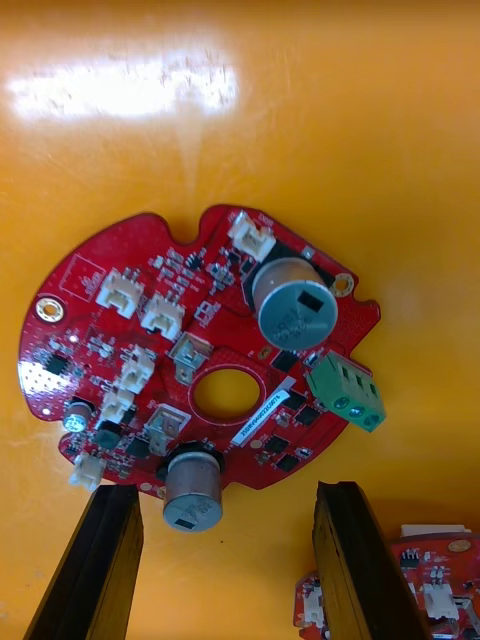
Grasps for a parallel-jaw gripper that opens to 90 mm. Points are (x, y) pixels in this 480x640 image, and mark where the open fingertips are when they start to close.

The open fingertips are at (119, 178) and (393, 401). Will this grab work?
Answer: Yes

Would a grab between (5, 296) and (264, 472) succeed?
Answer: Yes

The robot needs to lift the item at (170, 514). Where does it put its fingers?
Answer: [[83, 212], [266, 472]]

